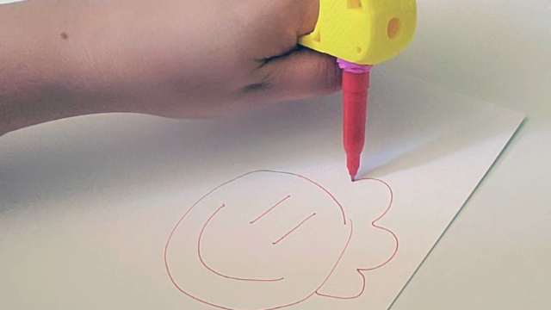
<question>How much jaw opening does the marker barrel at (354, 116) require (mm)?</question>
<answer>11</answer>
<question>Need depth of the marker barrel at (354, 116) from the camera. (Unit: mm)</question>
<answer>378</answer>
